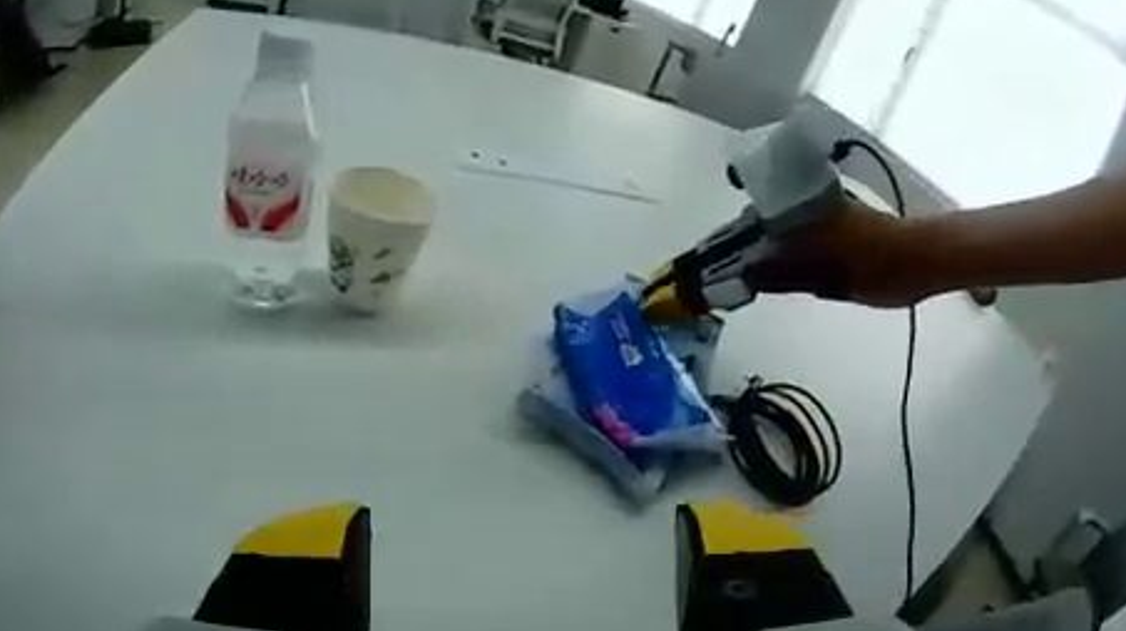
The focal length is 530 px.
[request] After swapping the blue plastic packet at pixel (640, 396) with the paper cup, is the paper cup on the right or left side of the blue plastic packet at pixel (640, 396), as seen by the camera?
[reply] Right.
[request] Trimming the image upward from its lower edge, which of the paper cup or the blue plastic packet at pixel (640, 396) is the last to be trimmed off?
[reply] The paper cup.
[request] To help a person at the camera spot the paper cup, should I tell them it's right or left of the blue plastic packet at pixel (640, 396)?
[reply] Left.
